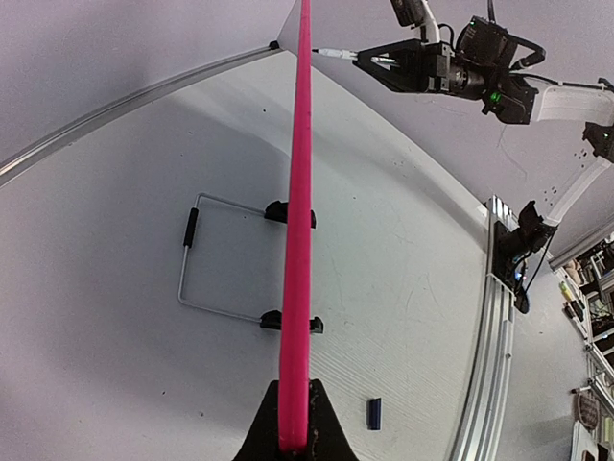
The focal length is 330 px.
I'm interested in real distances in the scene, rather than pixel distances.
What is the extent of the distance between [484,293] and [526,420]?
0.900ft

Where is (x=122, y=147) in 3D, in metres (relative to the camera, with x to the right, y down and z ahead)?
(-0.256, -0.113, 0.419)

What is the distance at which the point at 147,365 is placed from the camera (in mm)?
286

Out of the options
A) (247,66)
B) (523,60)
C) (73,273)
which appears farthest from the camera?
(247,66)

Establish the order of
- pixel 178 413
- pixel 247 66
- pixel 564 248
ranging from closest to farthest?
pixel 178 413 < pixel 247 66 < pixel 564 248

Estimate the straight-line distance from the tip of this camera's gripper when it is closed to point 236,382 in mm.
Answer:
258

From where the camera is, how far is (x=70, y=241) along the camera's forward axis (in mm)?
316

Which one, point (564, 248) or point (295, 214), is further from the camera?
point (564, 248)

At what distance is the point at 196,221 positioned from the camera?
1.299 ft

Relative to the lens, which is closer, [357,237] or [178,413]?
[178,413]

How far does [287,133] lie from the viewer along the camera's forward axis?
23.09 inches

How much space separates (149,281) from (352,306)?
26.3cm

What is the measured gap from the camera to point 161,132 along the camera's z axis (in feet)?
1.530

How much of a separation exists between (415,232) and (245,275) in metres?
0.345

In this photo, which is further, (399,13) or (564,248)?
(564,248)

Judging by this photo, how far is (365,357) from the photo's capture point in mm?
395

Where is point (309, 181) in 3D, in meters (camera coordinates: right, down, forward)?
(0.003, -0.013, 0.095)

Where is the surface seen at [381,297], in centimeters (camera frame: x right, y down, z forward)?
(12.2, 10.6, 46.2)

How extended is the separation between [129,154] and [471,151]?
2.551 ft

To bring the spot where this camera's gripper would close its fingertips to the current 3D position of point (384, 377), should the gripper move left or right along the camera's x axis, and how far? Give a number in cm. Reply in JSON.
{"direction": "right", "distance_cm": 11.2}

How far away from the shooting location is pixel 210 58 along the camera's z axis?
2.116 ft

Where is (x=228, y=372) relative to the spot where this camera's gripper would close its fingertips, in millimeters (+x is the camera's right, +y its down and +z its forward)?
(-75, 104, 225)

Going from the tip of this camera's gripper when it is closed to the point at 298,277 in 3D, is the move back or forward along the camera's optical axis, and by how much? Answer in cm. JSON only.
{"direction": "back", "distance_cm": 1.7}

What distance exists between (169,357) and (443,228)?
1.845ft

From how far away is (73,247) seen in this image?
31.4 centimetres

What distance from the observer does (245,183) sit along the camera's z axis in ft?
1.560

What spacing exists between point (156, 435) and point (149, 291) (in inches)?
6.09
